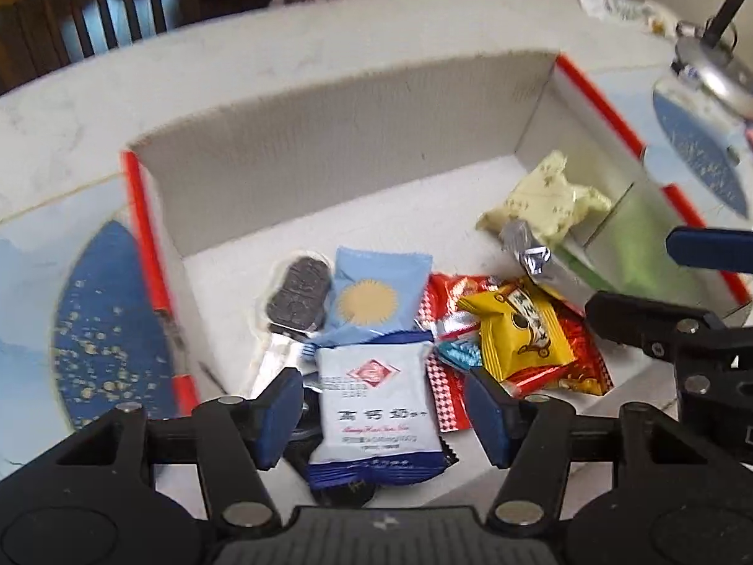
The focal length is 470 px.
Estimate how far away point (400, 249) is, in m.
0.311
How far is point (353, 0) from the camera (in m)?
0.465
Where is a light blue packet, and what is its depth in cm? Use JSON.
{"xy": [374, 294], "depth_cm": 27.3}
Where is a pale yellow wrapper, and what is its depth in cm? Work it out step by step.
Position in the image: (544, 201)
Edge pixels: (516, 184), (565, 237)
Size in the image = sqrt((565 - 516)^2 + (237 - 184)^2) = 72 px
Actual size: about 4.7 cm
Distance = focal length * actual size / size in the image = 470 * 4.7 / 72 = 30.7 cm
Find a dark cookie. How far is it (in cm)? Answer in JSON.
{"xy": [299, 290], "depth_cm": 27.6}
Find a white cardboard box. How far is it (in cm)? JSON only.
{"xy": [339, 145], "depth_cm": 27.2}
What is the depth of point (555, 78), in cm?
28.9
